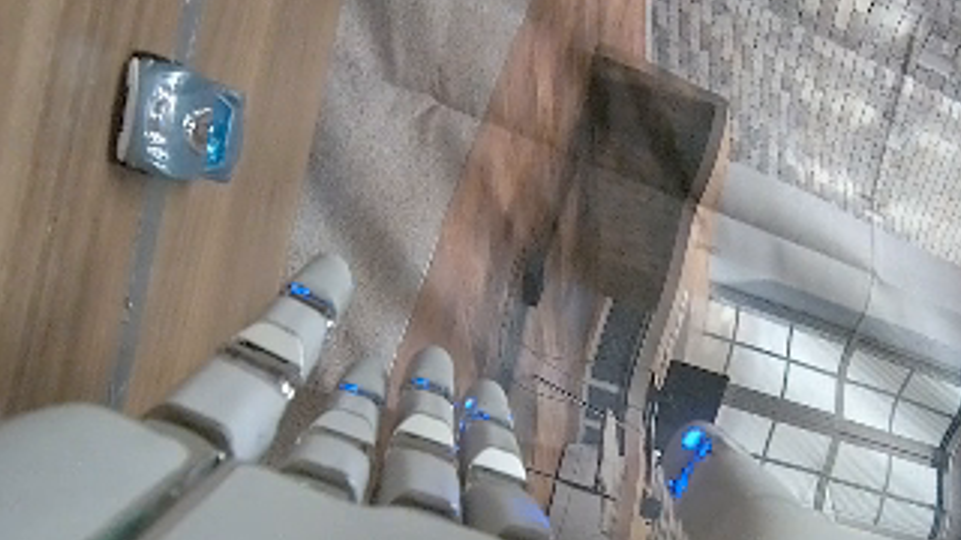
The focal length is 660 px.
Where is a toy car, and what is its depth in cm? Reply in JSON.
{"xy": [187, 115], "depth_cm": 20.0}
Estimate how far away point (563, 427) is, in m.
0.540
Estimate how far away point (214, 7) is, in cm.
24.1
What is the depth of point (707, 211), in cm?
57.1
